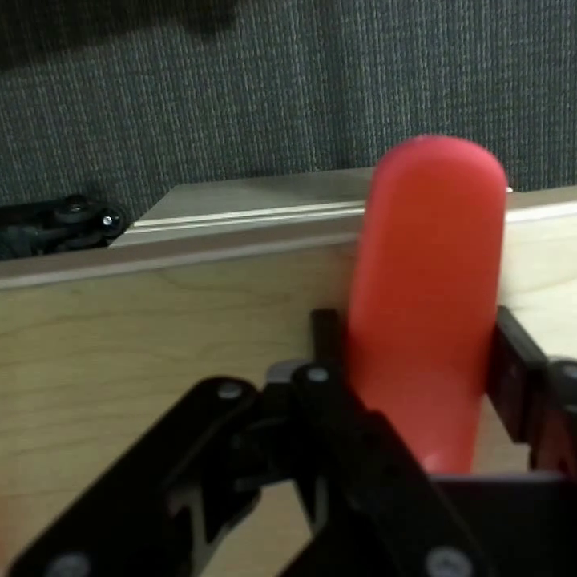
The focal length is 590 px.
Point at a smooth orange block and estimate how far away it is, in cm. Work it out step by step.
Location: (429, 255)
Edge pixels: (351, 292), (495, 312)
Size in the image = sqrt((495 - 351)^2 + (312 - 292)^2) = 145 px
Actual size ≈ 3.8 cm
Depth = focal length * actual size / size in the image = 590 * 3.8 / 145 = 15.5 cm
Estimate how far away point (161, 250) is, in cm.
16.9
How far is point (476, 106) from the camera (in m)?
0.92
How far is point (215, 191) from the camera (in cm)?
78.3
